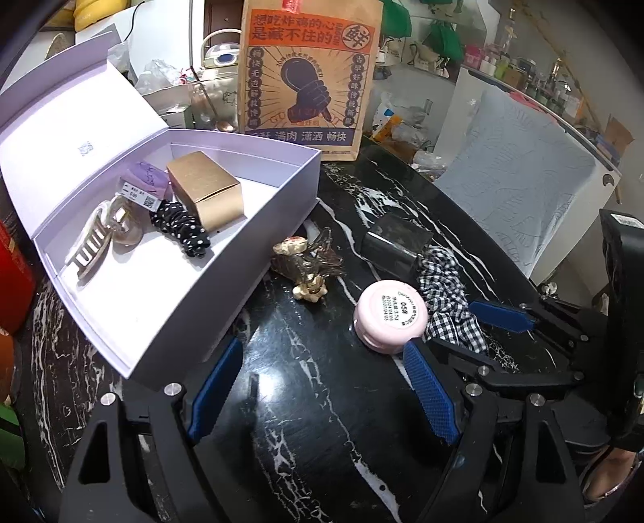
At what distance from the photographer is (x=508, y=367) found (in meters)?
0.152

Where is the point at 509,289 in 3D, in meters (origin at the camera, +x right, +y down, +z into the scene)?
(0.199, 0.018, 0.205)

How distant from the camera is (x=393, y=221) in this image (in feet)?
0.615

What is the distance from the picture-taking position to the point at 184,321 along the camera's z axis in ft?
0.354

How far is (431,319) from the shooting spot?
0.161m

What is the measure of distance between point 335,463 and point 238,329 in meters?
0.107

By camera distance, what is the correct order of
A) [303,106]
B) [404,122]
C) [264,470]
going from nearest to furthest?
[264,470], [303,106], [404,122]

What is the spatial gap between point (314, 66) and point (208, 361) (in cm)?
28.6

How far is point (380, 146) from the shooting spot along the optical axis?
36.6 cm

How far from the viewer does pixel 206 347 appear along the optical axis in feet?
0.447

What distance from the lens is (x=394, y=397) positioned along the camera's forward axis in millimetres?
139

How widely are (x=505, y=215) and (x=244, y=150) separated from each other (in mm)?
717

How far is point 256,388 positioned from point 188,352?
0.046 metres

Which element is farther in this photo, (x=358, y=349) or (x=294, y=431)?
(x=358, y=349)

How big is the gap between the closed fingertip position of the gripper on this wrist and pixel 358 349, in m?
0.041

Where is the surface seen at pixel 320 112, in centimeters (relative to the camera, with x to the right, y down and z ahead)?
(0.0, -18.8, 24.5)

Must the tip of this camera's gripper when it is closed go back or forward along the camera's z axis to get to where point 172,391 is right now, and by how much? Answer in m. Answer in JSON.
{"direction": "back", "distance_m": 0.063}

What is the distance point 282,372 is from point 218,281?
6.8 centimetres

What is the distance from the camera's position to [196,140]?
0.782ft

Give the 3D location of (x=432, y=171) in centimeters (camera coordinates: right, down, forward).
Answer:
(71.0, -63.9, 136.1)

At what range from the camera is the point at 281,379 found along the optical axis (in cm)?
14.1

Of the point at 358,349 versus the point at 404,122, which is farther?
the point at 404,122

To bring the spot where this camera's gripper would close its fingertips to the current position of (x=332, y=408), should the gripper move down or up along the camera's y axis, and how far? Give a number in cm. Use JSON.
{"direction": "down", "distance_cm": 4.7}

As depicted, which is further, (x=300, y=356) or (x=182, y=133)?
(x=182, y=133)

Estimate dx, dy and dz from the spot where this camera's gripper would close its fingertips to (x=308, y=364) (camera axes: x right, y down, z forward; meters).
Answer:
(-0.007, 0.024, 0.018)

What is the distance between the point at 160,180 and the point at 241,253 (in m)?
0.161

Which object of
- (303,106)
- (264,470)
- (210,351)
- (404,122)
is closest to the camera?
(264,470)
